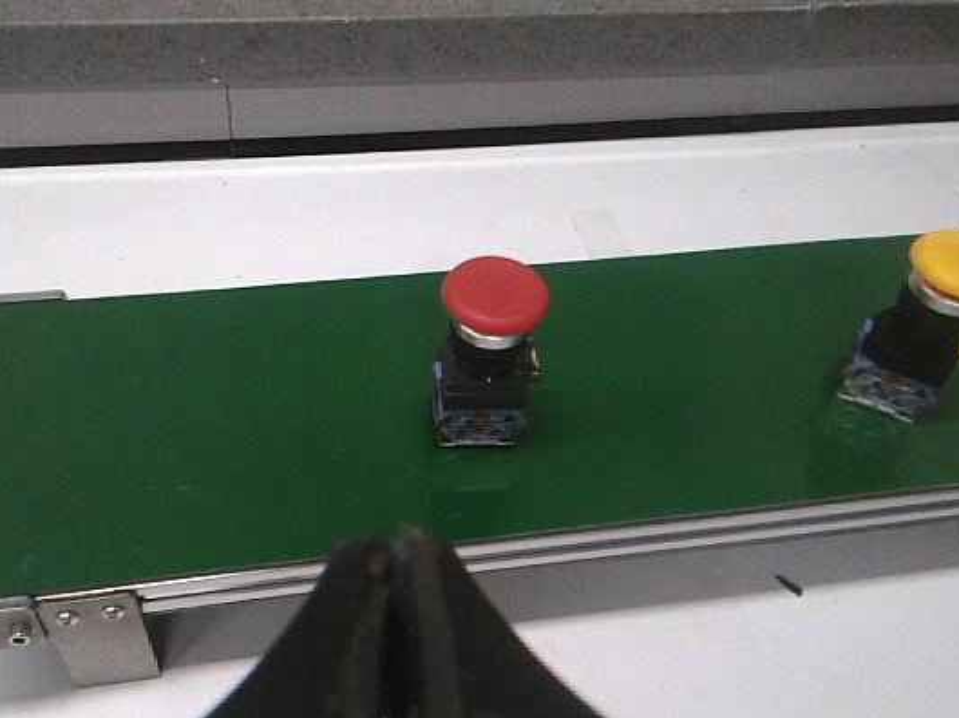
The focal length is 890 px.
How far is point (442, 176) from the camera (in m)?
0.595
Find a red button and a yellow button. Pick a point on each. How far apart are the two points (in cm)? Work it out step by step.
Red button: at (491, 293), depth ≈ 32.2 cm
Yellow button: at (938, 252), depth ≈ 34.8 cm
Difference in the image plane ≈ 17.6 cm
Depth difference = 34.8 - 32.2 = 2.6 cm
Total distance = √(difference in the image plane² + depth difference²) = √(17.6² + 2.6²) = 17.8 cm
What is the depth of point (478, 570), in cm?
34.2
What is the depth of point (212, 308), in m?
0.406
